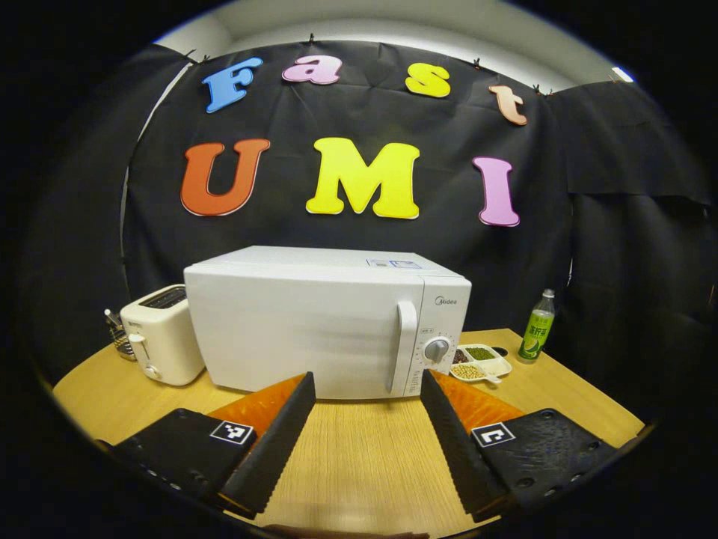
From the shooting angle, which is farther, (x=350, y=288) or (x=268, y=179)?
(x=268, y=179)

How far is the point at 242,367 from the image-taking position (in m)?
0.30

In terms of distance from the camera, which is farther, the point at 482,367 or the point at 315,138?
the point at 315,138

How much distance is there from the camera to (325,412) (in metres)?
0.30

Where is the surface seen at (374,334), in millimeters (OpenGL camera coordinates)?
(19, -96, -302)

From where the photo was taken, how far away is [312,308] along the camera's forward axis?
0.29 metres

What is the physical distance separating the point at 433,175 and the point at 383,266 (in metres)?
0.50

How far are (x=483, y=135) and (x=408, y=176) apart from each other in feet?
1.21

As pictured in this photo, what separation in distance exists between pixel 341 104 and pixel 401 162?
0.32 m

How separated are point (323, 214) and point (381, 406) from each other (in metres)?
0.58

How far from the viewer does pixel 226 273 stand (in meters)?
0.27

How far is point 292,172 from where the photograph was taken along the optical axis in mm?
645

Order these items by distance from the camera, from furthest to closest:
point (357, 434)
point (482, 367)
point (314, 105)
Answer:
point (314, 105)
point (482, 367)
point (357, 434)

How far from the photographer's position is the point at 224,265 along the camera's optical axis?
0.30 meters

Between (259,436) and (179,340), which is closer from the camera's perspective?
(259,436)

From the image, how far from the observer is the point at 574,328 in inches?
25.36

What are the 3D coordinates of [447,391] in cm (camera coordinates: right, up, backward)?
(4.6, -7.4, -10.6)

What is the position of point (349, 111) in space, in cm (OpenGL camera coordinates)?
(-4.0, 58.9, -62.7)

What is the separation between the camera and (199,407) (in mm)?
256

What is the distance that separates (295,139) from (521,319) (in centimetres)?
109.0

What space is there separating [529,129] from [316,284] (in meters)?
1.07

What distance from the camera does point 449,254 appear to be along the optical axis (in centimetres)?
70.8

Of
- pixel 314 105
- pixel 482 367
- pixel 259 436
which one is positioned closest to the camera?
pixel 259 436
